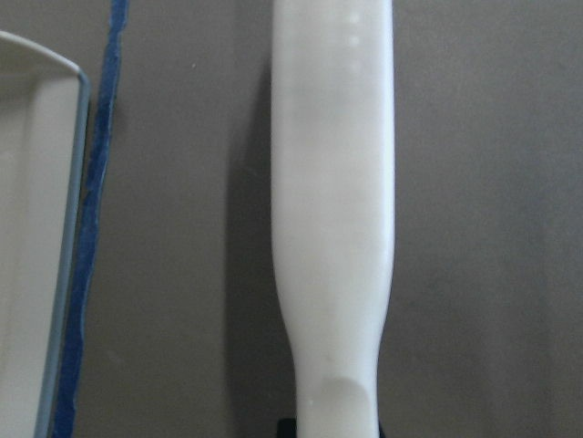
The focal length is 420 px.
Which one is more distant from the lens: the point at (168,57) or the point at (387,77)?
the point at (168,57)
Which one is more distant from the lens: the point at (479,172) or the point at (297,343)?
the point at (479,172)
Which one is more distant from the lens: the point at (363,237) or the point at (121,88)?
the point at (121,88)
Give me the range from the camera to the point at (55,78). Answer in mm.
221 millimetres
